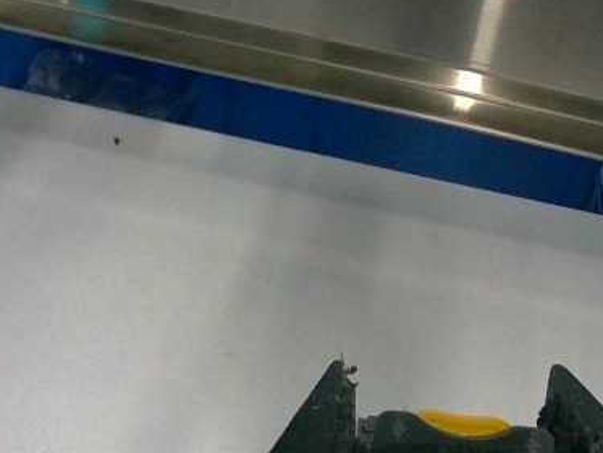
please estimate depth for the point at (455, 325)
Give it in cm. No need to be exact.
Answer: 34 centimetres.
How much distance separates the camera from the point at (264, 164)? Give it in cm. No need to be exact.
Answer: 41 centimetres.
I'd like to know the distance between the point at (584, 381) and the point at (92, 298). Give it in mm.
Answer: 256 millimetres.
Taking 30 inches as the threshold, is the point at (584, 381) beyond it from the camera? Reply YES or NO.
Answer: NO.
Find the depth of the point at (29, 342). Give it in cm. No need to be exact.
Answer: 33 centimetres.
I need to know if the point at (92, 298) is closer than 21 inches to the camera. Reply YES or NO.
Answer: YES.
